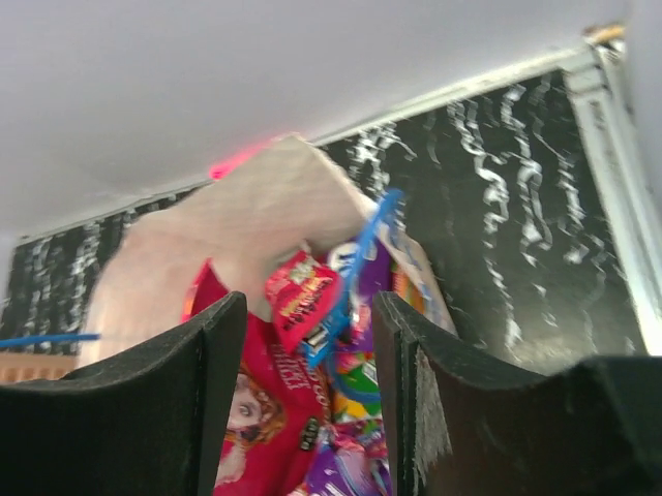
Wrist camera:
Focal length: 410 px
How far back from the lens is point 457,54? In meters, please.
0.494
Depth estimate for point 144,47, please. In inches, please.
18.1
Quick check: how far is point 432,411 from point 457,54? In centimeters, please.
51.1
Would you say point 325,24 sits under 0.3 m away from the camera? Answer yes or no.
No
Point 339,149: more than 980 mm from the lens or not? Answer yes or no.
No
